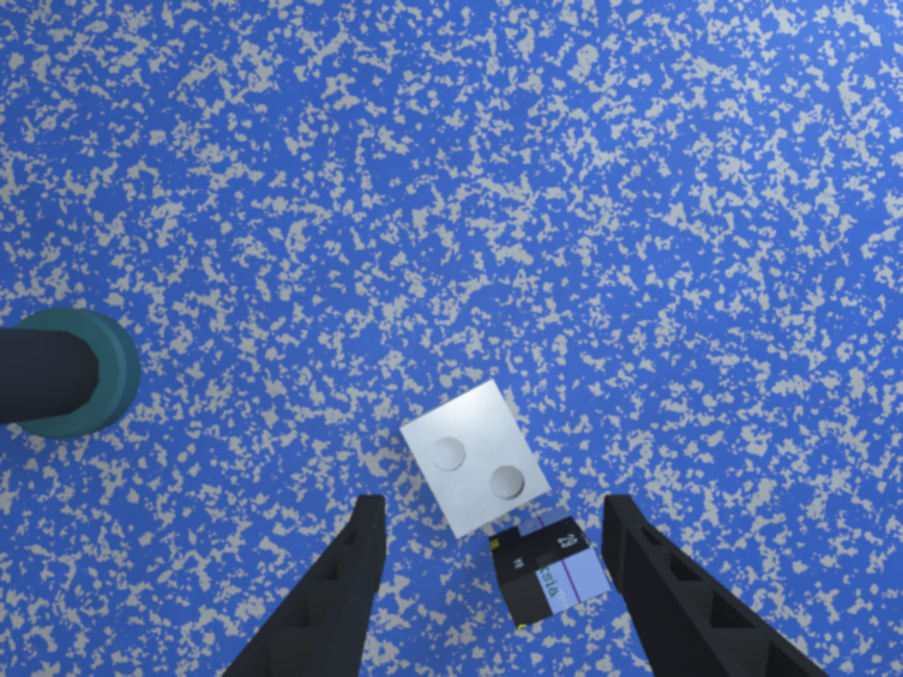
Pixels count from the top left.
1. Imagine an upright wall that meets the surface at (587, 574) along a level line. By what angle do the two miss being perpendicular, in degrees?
0
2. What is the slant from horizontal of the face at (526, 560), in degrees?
90
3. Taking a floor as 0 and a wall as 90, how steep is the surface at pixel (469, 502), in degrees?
0
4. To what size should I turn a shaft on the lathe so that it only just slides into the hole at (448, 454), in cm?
2.4
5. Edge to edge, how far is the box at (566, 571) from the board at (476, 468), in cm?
1.3
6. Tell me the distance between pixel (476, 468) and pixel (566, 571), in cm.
9.0
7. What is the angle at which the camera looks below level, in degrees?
88
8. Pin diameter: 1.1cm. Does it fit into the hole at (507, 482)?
Yep.
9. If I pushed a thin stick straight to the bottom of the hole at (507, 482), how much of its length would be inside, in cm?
0.9
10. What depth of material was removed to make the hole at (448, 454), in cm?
0.5
